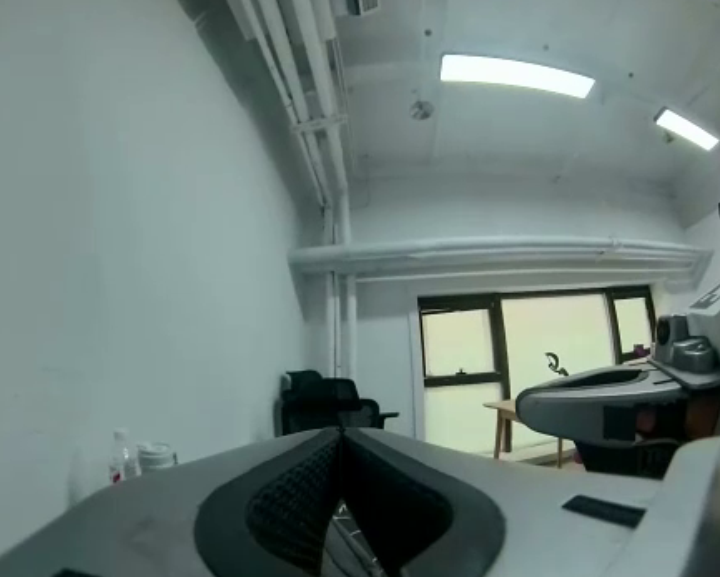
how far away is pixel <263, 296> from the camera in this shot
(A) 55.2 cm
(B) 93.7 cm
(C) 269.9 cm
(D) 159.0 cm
D
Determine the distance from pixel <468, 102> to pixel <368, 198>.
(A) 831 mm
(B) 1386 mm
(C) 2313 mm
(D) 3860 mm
B
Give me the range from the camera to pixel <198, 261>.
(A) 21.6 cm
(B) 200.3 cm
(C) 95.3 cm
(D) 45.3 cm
C
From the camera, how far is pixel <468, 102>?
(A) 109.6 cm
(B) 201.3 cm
B
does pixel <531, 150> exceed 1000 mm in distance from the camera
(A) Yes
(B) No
A
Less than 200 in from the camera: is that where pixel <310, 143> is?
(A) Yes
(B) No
A
